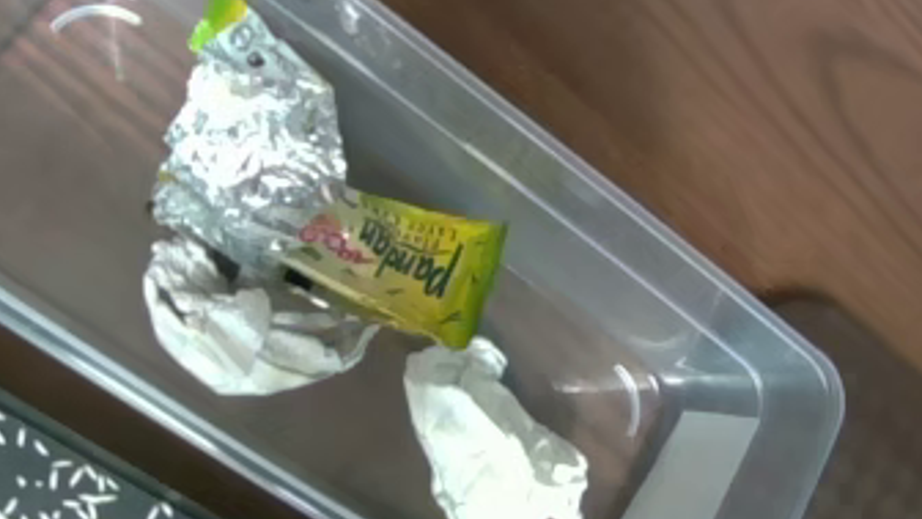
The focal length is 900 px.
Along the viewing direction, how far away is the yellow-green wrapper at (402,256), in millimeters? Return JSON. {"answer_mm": 322}
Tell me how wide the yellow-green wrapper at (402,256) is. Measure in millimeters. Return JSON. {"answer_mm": 69}
